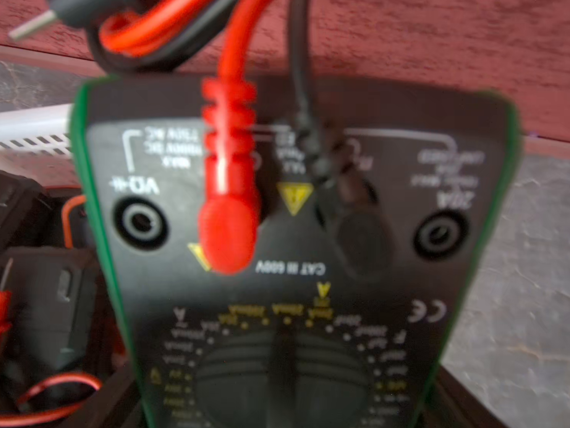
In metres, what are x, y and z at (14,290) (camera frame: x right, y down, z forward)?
(-0.137, 0.036, 0.127)

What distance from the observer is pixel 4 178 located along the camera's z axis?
0.556 feet

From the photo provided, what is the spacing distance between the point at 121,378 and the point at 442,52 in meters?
0.286

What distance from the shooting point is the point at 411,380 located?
2.67 inches

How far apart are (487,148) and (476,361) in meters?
0.282

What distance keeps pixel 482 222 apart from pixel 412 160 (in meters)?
0.020

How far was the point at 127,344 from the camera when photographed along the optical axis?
64 millimetres

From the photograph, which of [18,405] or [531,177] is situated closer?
[18,405]

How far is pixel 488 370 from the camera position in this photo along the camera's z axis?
0.248 m

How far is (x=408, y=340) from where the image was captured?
63mm

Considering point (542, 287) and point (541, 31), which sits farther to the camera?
point (542, 287)

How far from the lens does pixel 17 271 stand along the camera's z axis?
0.128 metres

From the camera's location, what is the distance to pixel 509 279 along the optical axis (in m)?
0.258

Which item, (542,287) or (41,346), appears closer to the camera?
(41,346)

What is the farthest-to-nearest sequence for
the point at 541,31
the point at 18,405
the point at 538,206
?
the point at 538,206 > the point at 541,31 > the point at 18,405

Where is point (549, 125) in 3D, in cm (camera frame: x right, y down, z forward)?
(28.2, -8.9, 28.1)

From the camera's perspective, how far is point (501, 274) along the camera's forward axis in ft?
0.850

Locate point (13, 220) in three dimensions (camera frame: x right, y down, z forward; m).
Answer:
(-0.182, 0.004, 0.166)

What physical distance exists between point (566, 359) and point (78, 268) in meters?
0.396

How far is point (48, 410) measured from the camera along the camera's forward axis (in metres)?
0.116

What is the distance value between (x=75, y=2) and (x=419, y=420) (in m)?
0.133

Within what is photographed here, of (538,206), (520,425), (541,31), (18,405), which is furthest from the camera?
(538,206)
